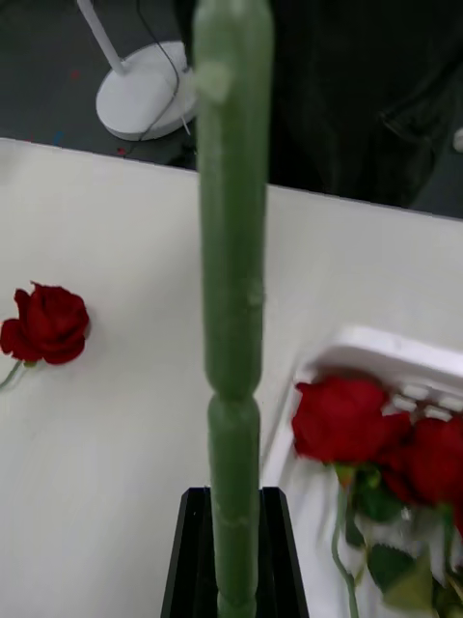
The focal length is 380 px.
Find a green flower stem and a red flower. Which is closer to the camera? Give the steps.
Green flower stem: at (349, 580), depth ≈ 27.8 cm
Red flower: at (52, 324), depth ≈ 38.7 cm
Depths: 27.8 < 38.7
Closer to the camera: green flower stem
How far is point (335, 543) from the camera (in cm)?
29.1
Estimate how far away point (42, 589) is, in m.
0.35
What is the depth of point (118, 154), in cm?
162.3
